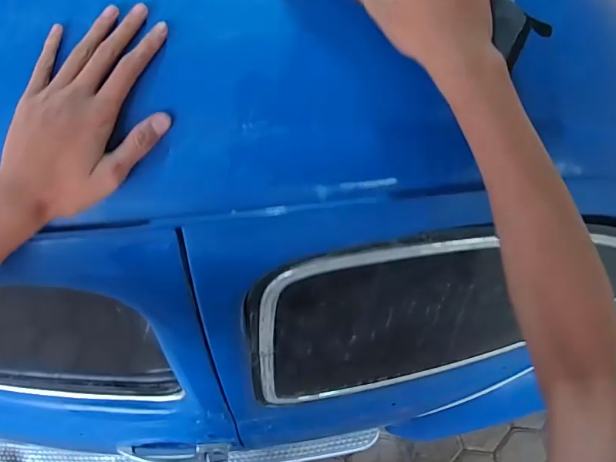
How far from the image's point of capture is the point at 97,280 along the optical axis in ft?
1.174

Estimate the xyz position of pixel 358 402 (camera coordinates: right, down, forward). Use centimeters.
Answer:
(8.1, 26.9, 70.2)

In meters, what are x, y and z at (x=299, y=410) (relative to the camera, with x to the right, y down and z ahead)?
(-0.009, 0.264, 0.662)

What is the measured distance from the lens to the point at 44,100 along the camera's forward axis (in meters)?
0.287

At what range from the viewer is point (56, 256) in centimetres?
33.2

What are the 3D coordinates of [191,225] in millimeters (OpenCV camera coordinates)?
(-87, -3, 348)

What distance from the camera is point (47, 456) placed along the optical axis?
110.2cm

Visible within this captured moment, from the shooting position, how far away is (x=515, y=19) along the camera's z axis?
0.344 meters

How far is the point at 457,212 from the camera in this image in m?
0.402

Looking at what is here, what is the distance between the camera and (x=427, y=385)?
72.7cm

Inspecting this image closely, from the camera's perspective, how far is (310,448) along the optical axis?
1.220m

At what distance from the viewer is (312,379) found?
592mm
